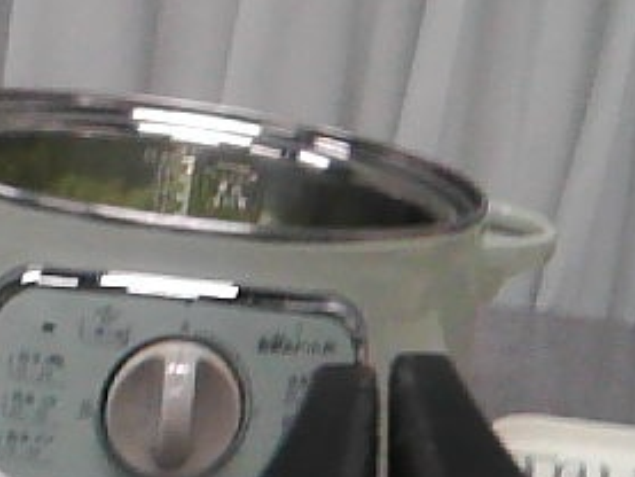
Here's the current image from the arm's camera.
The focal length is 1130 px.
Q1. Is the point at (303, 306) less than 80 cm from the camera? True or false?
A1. True

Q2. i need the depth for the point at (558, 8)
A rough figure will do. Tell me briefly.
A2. 78 cm from the camera.

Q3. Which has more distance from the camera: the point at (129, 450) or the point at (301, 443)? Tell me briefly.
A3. The point at (129, 450).

